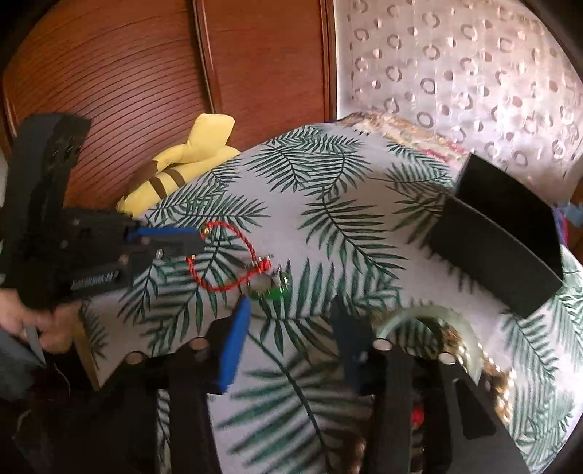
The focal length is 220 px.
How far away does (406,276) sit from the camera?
6.08 inches

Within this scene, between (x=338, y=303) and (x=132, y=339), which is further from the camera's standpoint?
(x=132, y=339)

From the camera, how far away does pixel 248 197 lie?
237 millimetres

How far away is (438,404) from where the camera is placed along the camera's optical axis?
4.8 cm

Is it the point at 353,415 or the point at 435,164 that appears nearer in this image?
the point at 353,415

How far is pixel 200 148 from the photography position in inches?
19.14

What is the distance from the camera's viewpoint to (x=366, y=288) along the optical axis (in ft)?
0.500

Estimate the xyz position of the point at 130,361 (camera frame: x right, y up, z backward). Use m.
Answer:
(-0.064, -0.046, -0.063)

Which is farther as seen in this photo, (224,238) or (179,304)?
(224,238)

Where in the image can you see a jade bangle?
(430, 321)

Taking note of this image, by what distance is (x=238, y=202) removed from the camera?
0.762ft

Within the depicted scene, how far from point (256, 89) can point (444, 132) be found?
5.283ft

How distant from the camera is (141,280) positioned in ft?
0.575

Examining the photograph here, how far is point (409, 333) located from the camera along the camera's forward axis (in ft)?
0.414

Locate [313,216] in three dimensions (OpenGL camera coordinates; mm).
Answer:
(21, 27, -206)

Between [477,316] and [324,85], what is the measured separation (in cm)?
129.0

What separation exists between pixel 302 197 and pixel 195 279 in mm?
131

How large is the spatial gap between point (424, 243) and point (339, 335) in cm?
13.1
